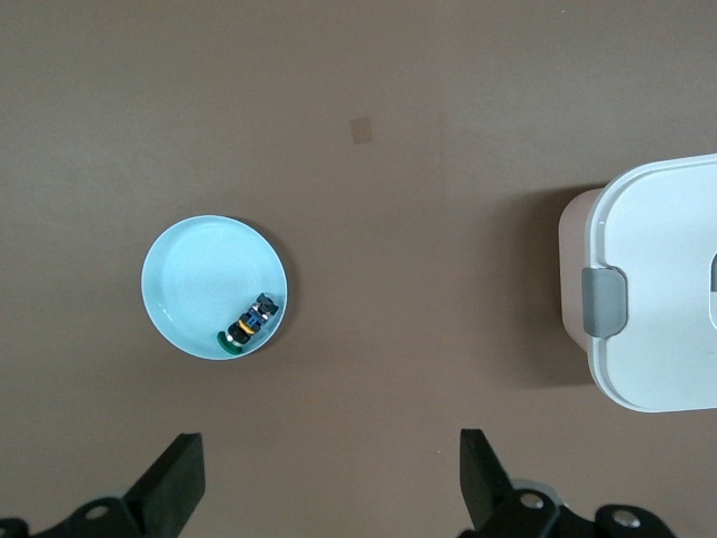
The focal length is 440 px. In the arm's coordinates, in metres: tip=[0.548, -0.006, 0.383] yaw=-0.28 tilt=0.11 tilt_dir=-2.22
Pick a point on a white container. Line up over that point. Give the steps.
White container: at (639, 235)
Spot straight below the gripper: (365, 265)
Gap right in the image ≈ 0.248 m
Gap up in the image ≈ 0.049 m
Image right, in the arm's axes = (cos(yaw), sin(yaw)) = (cos(-0.28), sin(-0.28)) = (0.961, -0.276)
Image up, in the arm's axes = (-sin(yaw), cos(yaw)) = (0.276, 0.961)
Move = gap right × image right + gap up × image up = 0.248 × (0.961, -0.276) + 0.049 × (0.276, 0.961) = (0.252, -0.021) m
New position = tip + move = (0.548, -0.006) + (0.252, -0.021) = (0.800, -0.027) m
Distance to move = √(0.252² + (-0.021)²) = 0.253 m
Lined up already (within 0.02 m)? 0.253 ≥ 0.02, so no
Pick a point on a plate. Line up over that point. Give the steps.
Plate: at (207, 268)
Spot straight below the gripper: (365, 265)
Gap right in the image ≈ -0.201 m
Gap up in the image ≈ -0.002 m
Image right, in the arm's axes = (cos(yaw), sin(yaw)) = (cos(-0.28), sin(-0.28)) = (0.961, -0.276)
Image up, in the arm's axes = (-sin(yaw), cos(yaw)) = (0.276, 0.961)
Move = gap right × image right + gap up × image up = -0.201 × (0.961, -0.276) + (-0.002) × (0.276, 0.961) = (-0.194, 0.054) m
New position = tip + move = (0.548, -0.006) + (-0.194, 0.054) = (0.354, 0.048) m
Distance to move = √((-0.194)² + 0.054²) = 0.201 m
Lined up already (within 0.02 m)? 0.201 ≥ 0.02, so no
